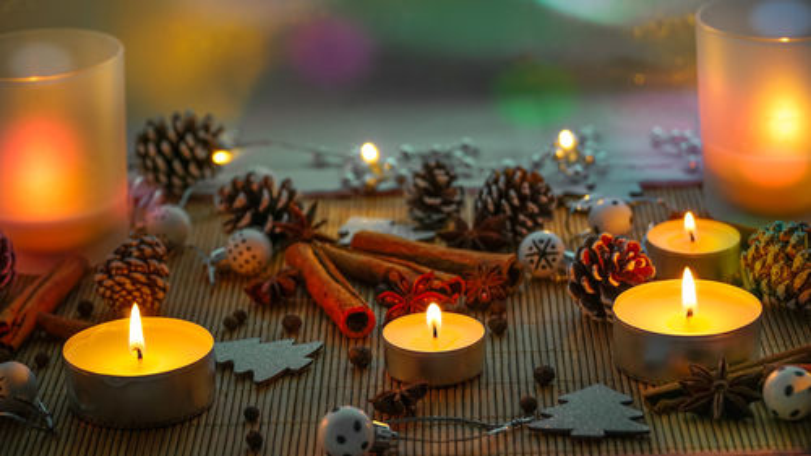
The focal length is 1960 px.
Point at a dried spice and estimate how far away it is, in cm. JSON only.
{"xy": [417, 294], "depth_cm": 58.2}
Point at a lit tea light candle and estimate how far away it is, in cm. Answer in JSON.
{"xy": [140, 372], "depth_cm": 53.8}
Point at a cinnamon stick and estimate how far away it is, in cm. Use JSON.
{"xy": [437, 255], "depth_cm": 61.6}
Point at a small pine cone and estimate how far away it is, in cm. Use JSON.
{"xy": [177, 151], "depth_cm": 68.7}
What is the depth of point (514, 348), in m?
0.570
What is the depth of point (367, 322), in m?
0.581
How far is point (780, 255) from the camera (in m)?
0.568
